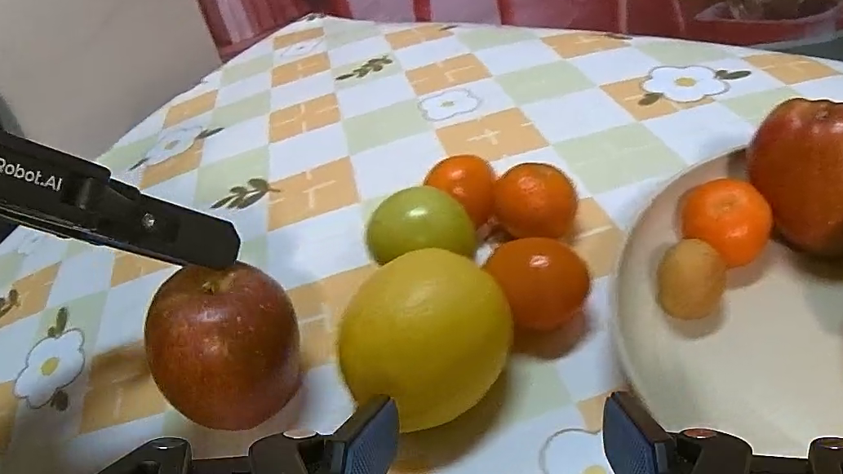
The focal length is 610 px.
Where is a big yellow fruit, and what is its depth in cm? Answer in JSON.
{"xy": [424, 338], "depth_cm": 18.6}
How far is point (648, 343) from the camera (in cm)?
21.0
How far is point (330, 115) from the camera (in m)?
0.421
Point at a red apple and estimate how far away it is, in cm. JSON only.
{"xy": [224, 343], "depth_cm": 19.5}
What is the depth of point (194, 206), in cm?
36.1
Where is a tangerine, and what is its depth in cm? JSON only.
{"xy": [724, 218], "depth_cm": 22.3}
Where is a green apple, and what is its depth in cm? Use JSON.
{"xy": [420, 222], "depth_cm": 23.6}
